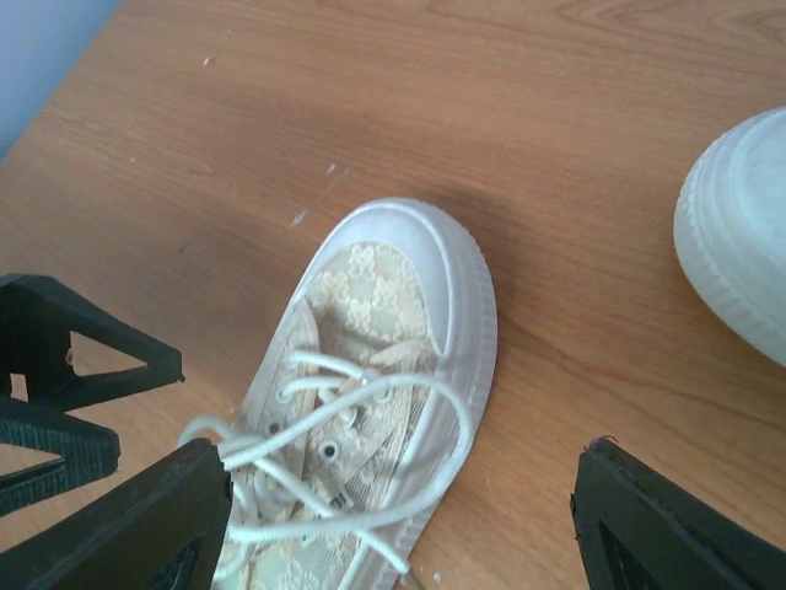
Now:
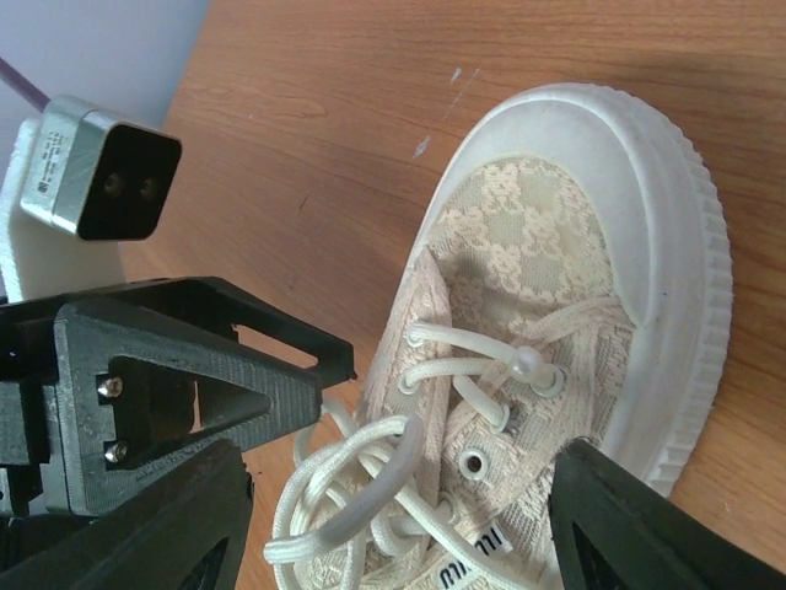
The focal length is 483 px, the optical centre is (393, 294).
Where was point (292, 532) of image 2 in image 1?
hidden
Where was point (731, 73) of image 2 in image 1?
[505, 209]
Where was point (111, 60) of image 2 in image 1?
out of view
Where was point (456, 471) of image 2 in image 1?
[316, 456]
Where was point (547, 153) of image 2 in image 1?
[393, 243]
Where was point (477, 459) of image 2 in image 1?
[331, 447]
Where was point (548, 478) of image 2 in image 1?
[380, 456]
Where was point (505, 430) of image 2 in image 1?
[353, 426]
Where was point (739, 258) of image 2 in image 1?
[502, 323]
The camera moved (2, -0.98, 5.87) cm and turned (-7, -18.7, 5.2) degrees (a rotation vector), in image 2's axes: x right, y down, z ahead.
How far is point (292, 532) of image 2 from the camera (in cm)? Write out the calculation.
In image 1: hidden, so can't triangulate
Depth by eye ≈ 14.3 cm
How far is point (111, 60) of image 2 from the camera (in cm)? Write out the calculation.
In image 1: out of view, so can't triangulate
Depth by eye ≈ 53.3 cm
